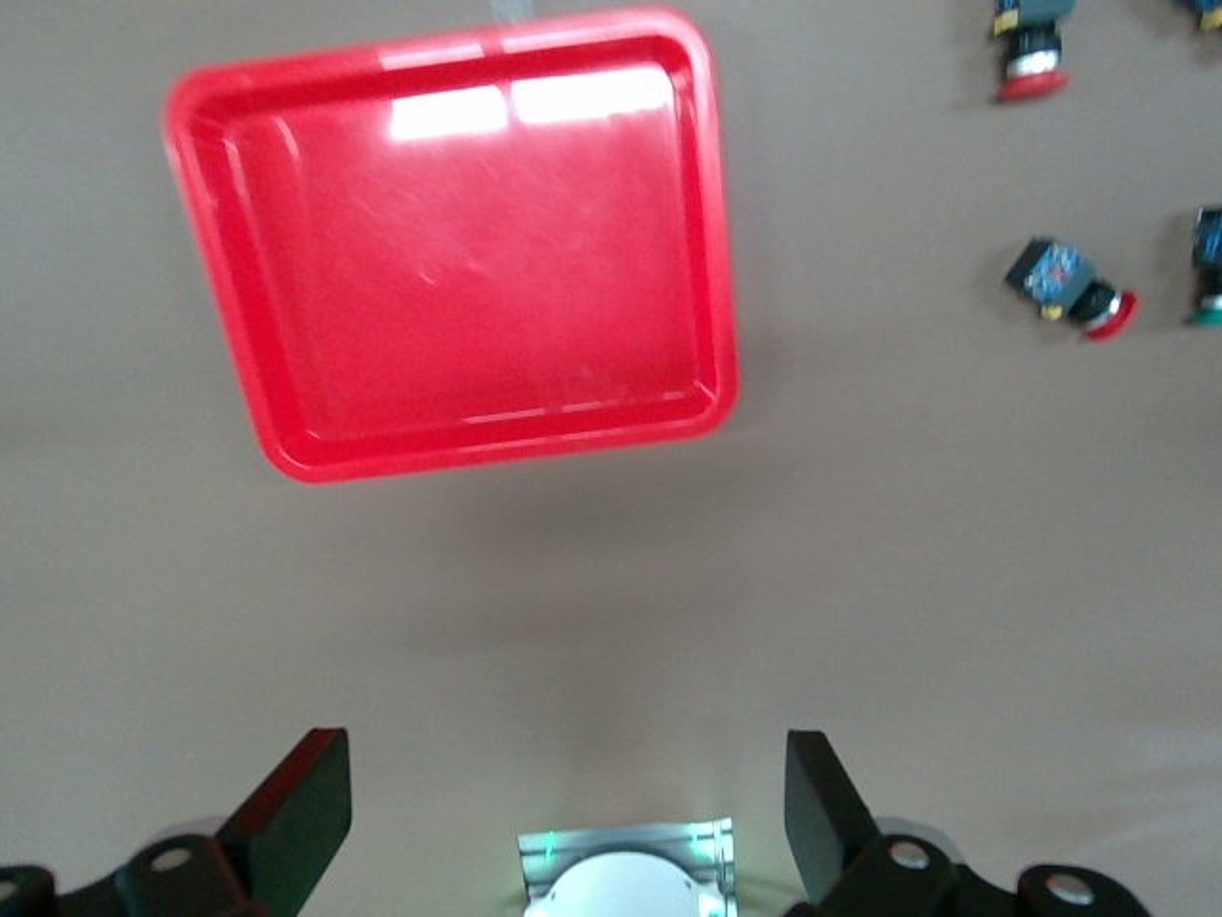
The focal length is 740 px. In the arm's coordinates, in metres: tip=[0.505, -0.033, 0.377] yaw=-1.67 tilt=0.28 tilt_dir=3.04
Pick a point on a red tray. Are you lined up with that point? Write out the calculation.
Red tray: at (461, 234)
Going straight down, the gripper lands at: (600, 361)
Error right in the picture ~ -0.091 m
Error up in the picture ~ 0.087 m
Picture right, in the arm's axes = (cos(yaw), sin(yaw)) = (cos(-1.67), sin(-1.67)) = (-0.099, -0.995)
Picture up, in the arm's axes = (-sin(yaw), cos(yaw)) = (0.995, -0.099)
Move = error right * picture right + error up * picture up = -0.091 * (-0.099, -0.995) + 0.087 * (0.995, -0.099) = (0.096, 0.082) m
Goal = tip + move = (0.505, -0.033) + (0.096, 0.082) = (0.601, 0.049) m
Distance to move = sqrt(0.096**2 + 0.082**2) = 0.126 m
Lined up (within 0.02 m)? 0.126 >= 0.02, so no
